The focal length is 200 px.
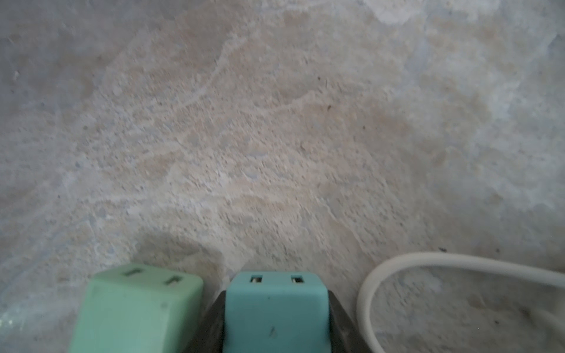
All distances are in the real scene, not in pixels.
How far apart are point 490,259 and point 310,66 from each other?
13.2 cm

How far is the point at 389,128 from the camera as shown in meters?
0.106

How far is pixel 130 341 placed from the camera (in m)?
0.073

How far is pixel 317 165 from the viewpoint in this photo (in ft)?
0.343

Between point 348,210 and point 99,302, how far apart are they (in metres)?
0.112

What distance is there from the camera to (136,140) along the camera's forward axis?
0.349ft

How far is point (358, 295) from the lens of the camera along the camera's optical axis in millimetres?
97

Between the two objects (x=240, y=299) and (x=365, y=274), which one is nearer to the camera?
(x=240, y=299)

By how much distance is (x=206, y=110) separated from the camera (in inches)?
4.24

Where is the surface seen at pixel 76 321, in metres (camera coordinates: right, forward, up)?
(-0.098, 0.098, -0.061)

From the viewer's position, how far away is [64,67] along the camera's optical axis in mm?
110

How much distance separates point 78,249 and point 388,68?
187 mm

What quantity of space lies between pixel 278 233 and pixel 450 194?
0.092 metres

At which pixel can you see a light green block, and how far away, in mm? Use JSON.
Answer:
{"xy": [137, 308], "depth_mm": 75}

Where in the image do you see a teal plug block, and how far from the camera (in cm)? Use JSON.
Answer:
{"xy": [275, 318], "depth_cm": 7.2}

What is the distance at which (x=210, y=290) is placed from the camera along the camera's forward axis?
0.099 metres

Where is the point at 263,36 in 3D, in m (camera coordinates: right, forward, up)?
(-0.005, 0.111, 0.081)

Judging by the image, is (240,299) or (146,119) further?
(146,119)
